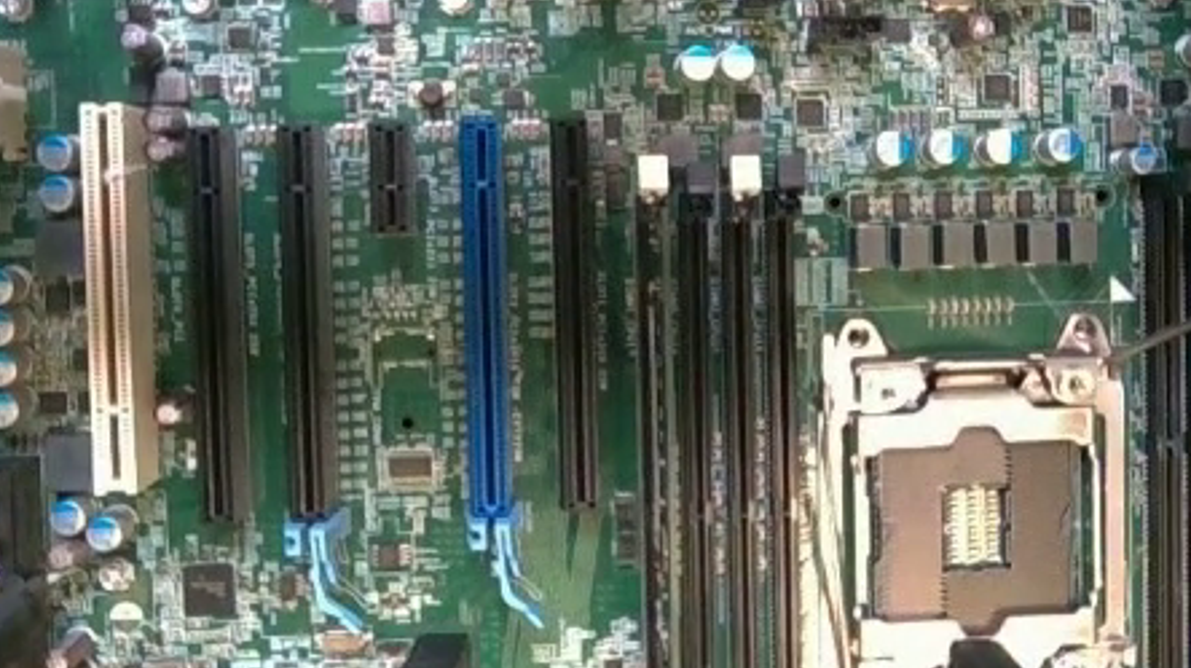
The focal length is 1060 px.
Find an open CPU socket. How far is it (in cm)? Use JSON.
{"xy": [975, 521], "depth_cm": 25.4}
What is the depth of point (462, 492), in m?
0.248
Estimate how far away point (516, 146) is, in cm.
24.8
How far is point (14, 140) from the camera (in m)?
0.235
